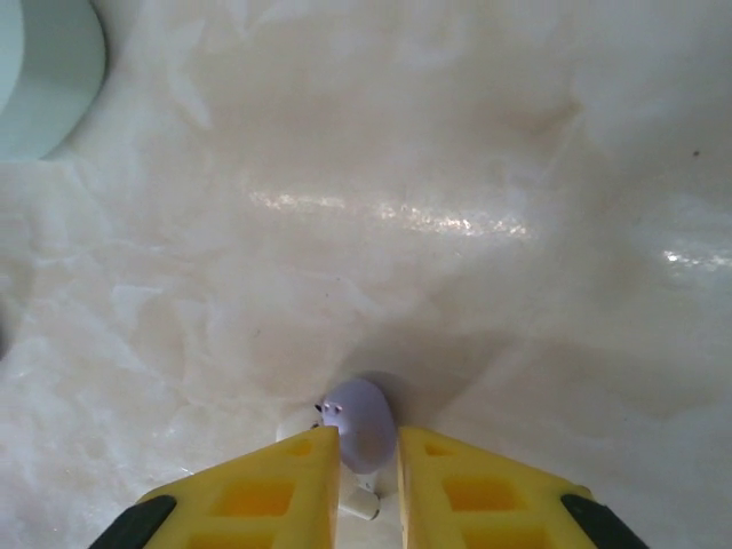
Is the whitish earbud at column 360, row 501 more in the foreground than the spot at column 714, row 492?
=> No.
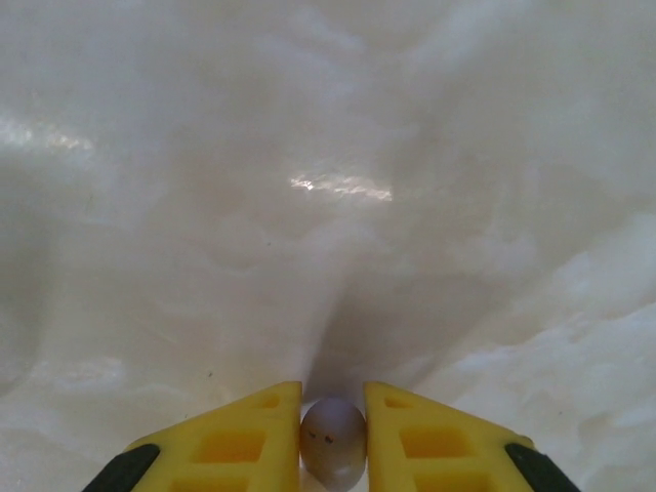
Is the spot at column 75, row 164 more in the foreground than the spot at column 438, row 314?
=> Yes.
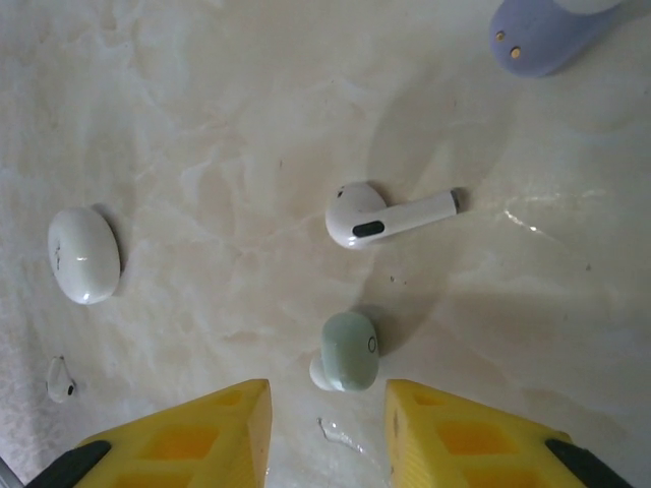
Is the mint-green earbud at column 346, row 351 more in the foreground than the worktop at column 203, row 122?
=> Yes.
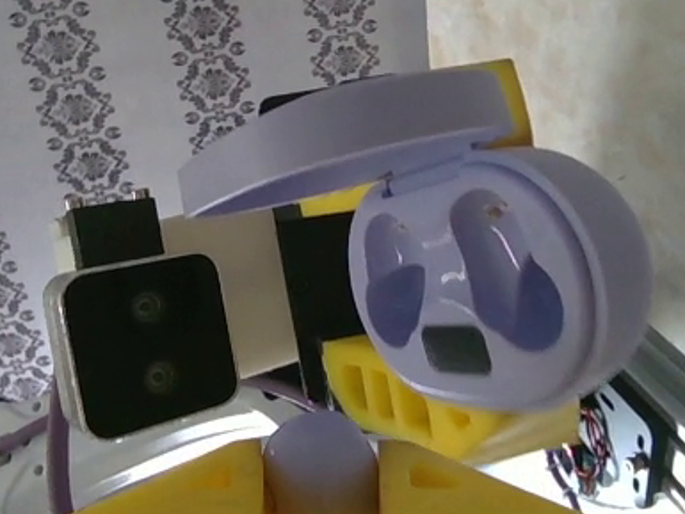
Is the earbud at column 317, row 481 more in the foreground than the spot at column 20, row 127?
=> Yes.
